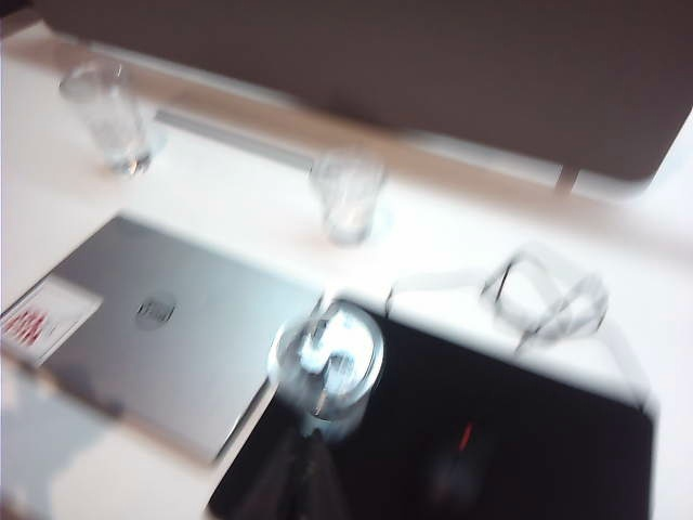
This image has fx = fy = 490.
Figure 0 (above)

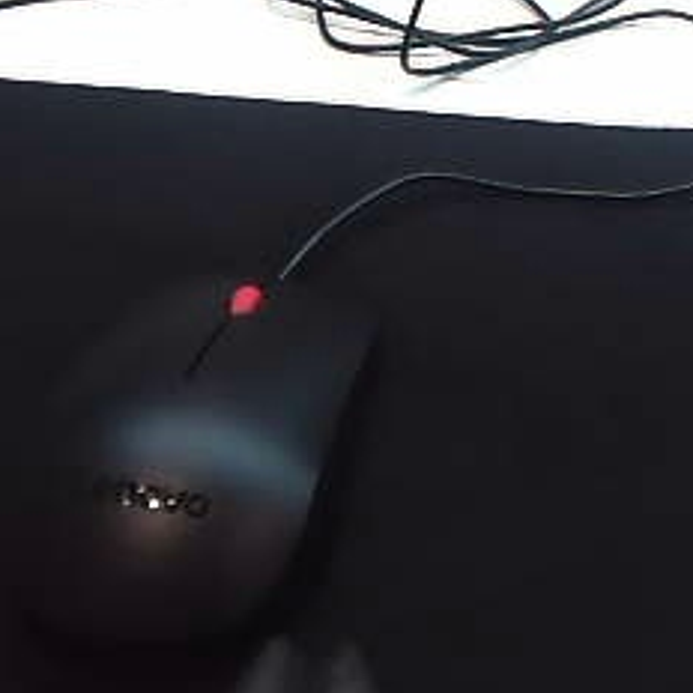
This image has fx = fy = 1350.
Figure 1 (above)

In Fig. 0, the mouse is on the right.
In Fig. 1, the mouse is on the left.
